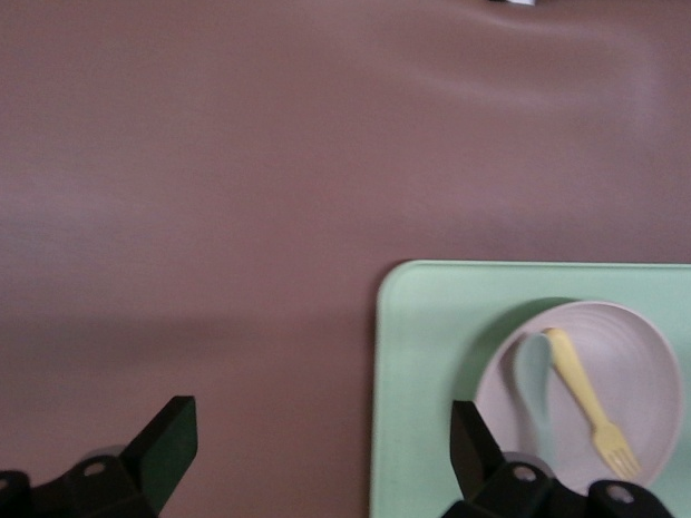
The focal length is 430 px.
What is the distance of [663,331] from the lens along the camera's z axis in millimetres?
391

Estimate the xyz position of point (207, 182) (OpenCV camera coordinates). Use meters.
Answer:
(-0.104, -0.058, 0.328)

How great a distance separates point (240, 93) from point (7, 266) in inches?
8.33

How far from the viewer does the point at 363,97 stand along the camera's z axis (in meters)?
0.340

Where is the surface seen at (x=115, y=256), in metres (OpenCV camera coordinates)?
(-0.172, -0.002, 0.323)

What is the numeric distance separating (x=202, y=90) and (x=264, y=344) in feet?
0.654

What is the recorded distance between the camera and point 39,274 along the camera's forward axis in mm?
317

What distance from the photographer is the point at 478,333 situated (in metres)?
0.363

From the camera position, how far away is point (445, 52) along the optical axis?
346 mm

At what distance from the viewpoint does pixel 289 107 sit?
0.333 metres

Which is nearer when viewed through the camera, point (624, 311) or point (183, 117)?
point (183, 117)

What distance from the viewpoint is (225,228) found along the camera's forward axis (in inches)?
13.09

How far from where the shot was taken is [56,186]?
0.314 metres

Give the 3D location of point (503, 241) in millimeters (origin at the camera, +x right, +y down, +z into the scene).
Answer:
(134, -15, 364)

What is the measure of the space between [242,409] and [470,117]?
0.301 metres

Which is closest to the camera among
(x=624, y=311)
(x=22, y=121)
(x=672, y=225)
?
(x=22, y=121)

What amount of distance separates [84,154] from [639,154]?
0.456 meters

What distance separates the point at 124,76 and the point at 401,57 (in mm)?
209

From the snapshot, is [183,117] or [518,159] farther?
[518,159]

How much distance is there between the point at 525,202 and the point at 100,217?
1.108 ft

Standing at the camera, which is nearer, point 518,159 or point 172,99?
point 172,99

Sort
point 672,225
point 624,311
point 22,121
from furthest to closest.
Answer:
point 672,225
point 624,311
point 22,121

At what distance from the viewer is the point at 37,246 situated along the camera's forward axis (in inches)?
12.40
